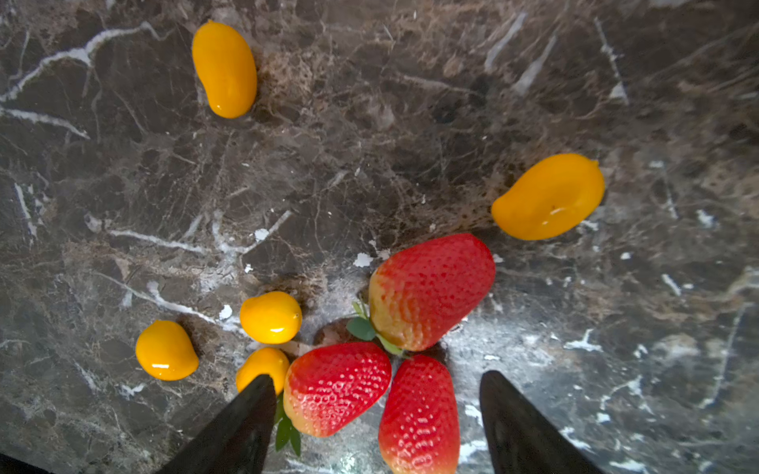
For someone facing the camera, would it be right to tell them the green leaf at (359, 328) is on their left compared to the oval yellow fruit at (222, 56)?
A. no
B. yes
B. yes
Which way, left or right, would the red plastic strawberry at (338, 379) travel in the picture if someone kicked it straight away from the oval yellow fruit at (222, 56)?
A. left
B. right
B. right
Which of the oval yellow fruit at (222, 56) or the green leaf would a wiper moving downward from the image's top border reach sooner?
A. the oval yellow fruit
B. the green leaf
A. the oval yellow fruit
